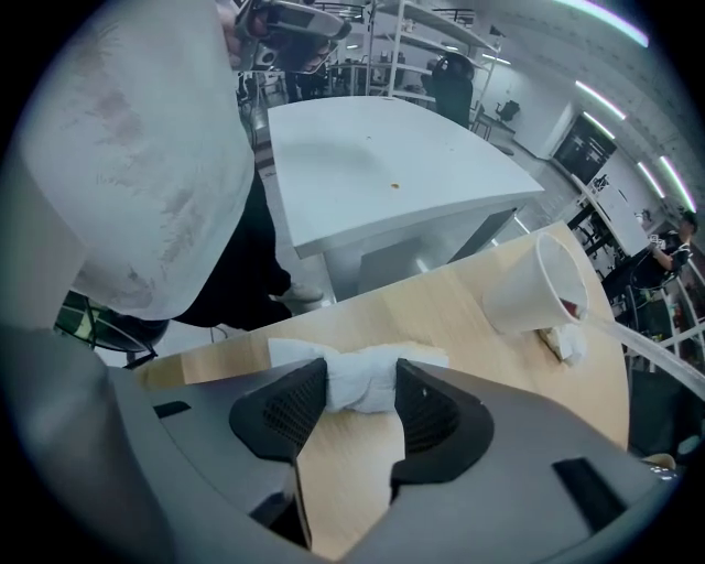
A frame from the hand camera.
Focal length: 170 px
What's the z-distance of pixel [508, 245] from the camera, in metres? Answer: Looks like 0.171 metres.
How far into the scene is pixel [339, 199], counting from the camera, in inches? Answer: Roughly 6.9 inches from the viewpoint.
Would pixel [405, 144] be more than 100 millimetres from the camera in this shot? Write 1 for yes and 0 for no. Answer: 1
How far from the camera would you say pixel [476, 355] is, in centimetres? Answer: That's 11.6 centimetres.
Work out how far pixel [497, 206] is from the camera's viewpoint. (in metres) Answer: I'd estimate 0.243 metres.
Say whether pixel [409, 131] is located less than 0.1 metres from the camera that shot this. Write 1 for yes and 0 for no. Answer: 0
